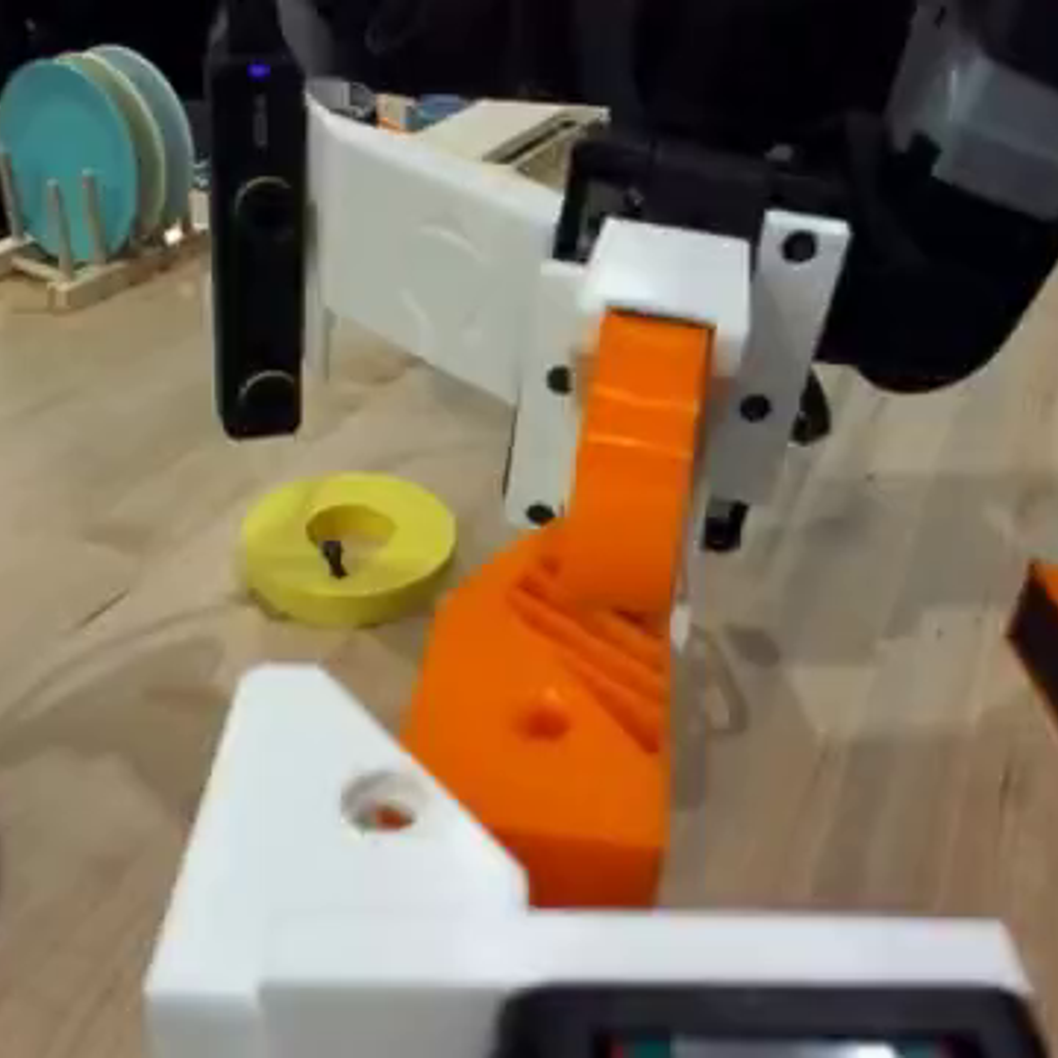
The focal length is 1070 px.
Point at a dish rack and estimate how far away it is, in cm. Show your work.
Location: (80, 274)
Edge pixels: (58, 310), (91, 173)
Apparent size = √((91 - 58)² + (310 - 173)²) = 141 px
Physical size ≈ 8.2 cm
Distance from the camera = focal length · physical size / apparent size = 1070 · 8.2 / 141 = 62.2 cm
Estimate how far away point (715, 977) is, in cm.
9.5
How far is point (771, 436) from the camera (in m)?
0.259
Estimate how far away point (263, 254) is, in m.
0.308
